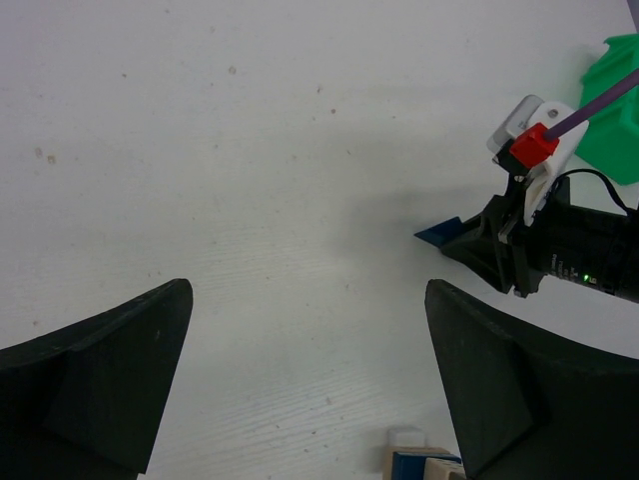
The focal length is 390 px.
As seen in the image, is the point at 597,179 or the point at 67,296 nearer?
the point at 67,296

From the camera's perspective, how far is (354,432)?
1.173 ft

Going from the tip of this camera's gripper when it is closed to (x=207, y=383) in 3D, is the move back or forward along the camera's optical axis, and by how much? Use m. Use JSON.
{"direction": "forward", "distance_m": 0.175}

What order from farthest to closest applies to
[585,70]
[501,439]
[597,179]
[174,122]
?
[585,70] > [597,179] > [174,122] > [501,439]

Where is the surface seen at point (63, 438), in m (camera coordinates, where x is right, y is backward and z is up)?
(-0.054, -0.080, -0.040)

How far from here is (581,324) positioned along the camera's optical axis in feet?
1.532

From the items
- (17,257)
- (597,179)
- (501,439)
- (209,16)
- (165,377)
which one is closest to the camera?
(501,439)

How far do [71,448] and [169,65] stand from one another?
1.204 feet

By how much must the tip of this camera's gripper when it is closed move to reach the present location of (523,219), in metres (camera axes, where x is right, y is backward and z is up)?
(0.161, -0.150, 0.043)

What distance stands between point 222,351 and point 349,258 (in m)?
0.146

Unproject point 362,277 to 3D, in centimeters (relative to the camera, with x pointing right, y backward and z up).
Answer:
(3.7, -38.6, -3.4)

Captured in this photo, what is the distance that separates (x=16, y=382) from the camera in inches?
2.67

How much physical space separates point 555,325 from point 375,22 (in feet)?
1.355

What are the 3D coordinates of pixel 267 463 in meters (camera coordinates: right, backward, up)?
(-0.050, -0.326, -0.186)

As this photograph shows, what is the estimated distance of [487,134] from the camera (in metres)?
0.471

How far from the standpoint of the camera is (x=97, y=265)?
0.315 m

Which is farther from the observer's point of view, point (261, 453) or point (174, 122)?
point (174, 122)

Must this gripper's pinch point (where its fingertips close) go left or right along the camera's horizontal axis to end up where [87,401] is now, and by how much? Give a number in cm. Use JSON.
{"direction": "left", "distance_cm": 4.6}

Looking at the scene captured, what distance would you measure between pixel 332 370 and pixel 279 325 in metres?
0.066

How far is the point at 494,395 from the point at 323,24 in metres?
0.440

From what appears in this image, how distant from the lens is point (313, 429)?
1.129ft

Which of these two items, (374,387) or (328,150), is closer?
(374,387)

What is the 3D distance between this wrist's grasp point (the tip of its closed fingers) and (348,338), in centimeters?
23.4

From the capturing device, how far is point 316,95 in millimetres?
408

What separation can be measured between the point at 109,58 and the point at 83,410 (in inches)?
14.33

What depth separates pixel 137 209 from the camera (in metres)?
0.333

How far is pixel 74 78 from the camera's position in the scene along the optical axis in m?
0.338
